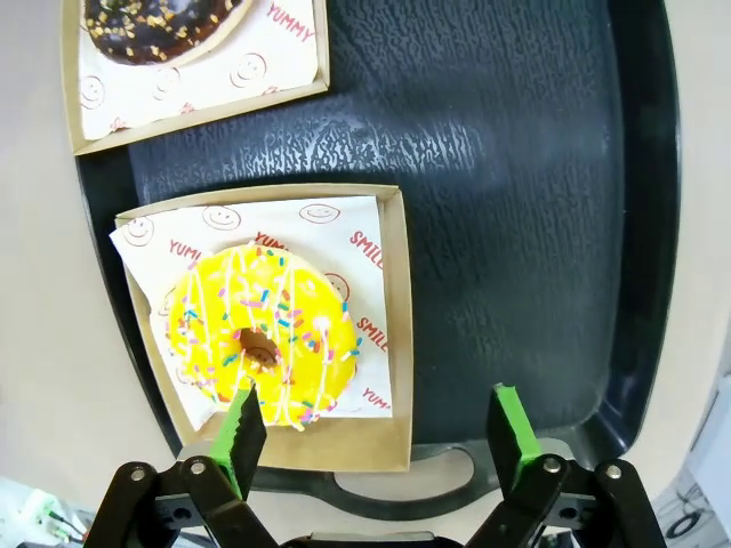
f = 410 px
grip width for the yellow donut located at (249, 290) (inches): 3.5
the cardboard box located at (334, 444) z distance from camera (inches): 8.1
real distance the yellow donut located at (249, 290) to the cardboard box located at (334, 444) (inches): 3.7
